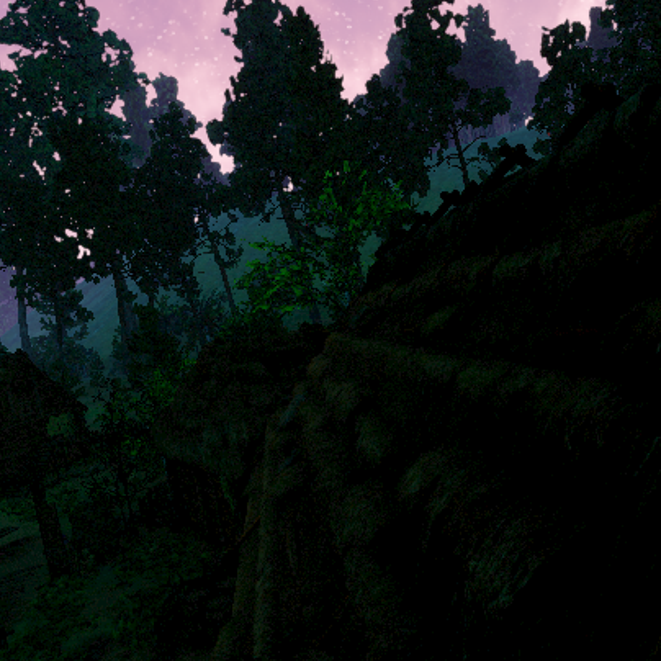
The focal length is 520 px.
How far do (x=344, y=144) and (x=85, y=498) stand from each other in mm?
42750

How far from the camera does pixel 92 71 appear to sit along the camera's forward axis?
7411 centimetres

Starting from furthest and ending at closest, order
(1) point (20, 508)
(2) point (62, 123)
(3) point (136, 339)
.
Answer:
1. (2) point (62, 123)
2. (3) point (136, 339)
3. (1) point (20, 508)

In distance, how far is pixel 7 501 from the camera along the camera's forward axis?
2737 cm

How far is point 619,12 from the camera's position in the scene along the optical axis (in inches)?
1955

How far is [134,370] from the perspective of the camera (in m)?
38.6

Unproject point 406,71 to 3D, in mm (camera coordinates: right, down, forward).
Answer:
(7816, -26933, 55953)

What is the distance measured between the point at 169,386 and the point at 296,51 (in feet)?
160

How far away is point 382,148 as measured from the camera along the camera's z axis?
5672 cm

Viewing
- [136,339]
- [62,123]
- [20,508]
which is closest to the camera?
[20,508]

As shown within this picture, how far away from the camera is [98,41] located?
234 feet

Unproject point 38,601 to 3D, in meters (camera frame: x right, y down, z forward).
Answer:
(-8.39, 7.77, 14.46)

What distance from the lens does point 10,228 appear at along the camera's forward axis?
181ft

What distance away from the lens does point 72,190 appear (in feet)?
174

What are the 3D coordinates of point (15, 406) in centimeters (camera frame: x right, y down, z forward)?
(-1912, 462, 3100)

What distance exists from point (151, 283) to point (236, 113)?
21.8 metres

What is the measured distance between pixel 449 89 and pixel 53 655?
175 feet

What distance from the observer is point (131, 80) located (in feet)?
241

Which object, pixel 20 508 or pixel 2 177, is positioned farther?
pixel 2 177

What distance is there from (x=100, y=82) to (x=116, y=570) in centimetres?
7664

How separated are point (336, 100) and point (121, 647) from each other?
178ft

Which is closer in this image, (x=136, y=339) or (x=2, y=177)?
(x=136, y=339)
